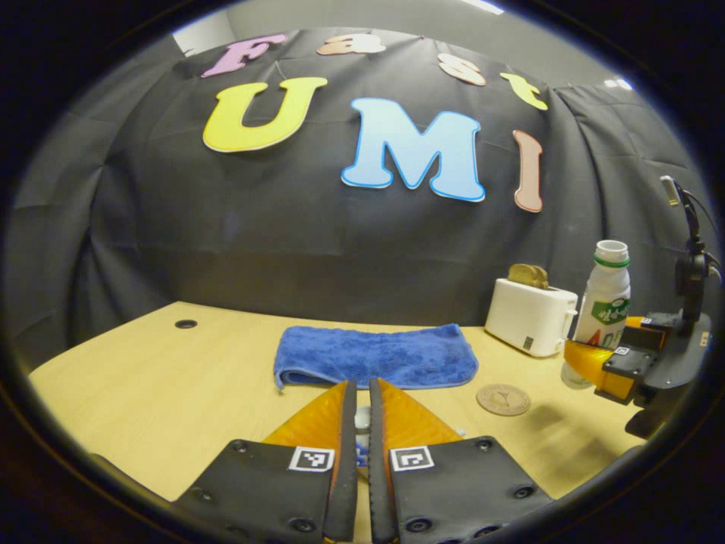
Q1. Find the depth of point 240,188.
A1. 56.8 centimetres.

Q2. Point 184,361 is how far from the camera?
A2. 32.2 centimetres.

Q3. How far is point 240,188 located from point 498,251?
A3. 76.7 centimetres.

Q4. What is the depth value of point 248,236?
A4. 59.7 centimetres.

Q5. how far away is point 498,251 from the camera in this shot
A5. 65.1 centimetres.

